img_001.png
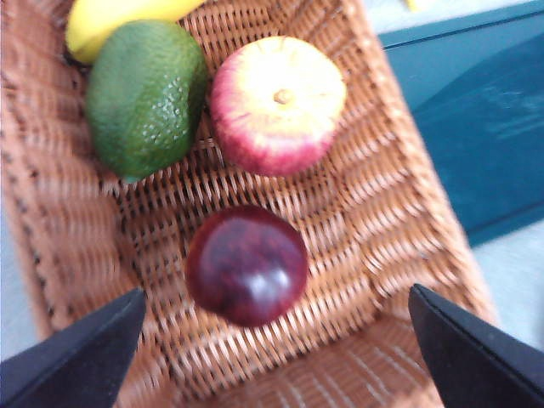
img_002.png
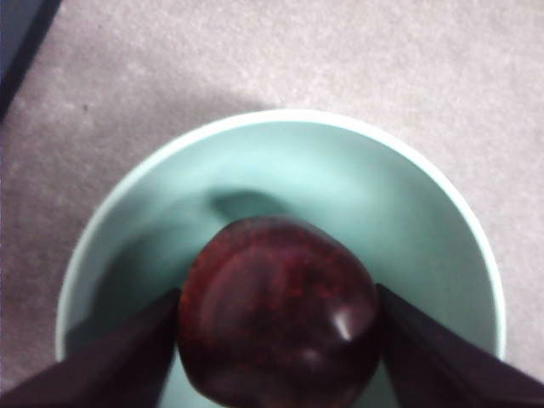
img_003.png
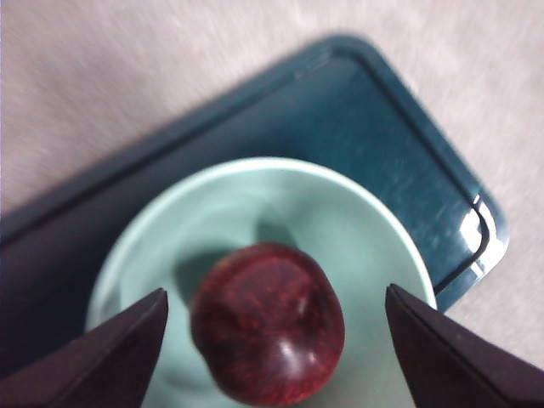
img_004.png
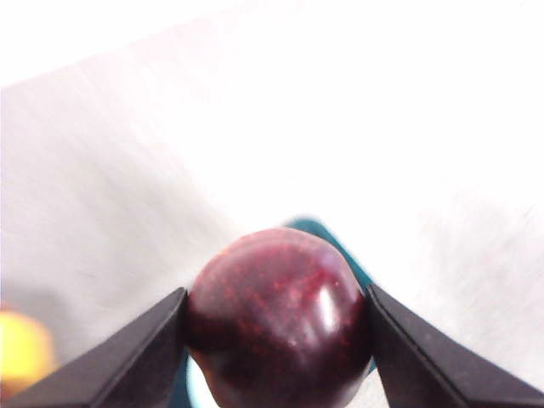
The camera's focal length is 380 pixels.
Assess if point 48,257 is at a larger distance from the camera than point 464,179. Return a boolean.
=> false
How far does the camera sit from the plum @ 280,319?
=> 9.8 centimeters
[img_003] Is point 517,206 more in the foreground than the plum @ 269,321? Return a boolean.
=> false
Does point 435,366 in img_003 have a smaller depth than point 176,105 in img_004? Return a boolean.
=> true
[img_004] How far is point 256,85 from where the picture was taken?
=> 51.2 centimeters
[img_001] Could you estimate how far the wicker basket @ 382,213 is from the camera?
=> 22.3 centimeters
